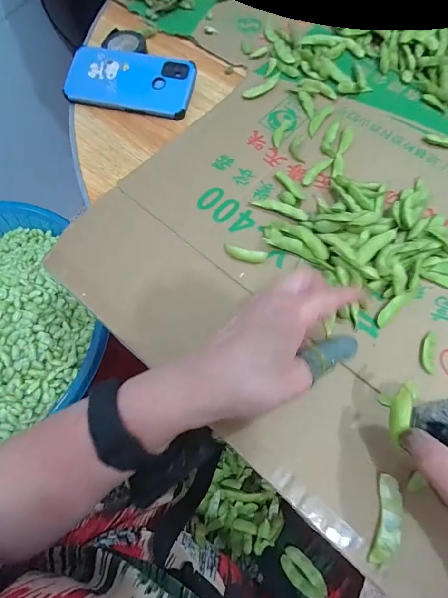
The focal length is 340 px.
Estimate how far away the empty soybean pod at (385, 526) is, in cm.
25.2
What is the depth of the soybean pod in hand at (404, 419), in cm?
23.5
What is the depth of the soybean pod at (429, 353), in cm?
30.2
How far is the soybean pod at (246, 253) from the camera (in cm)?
34.8
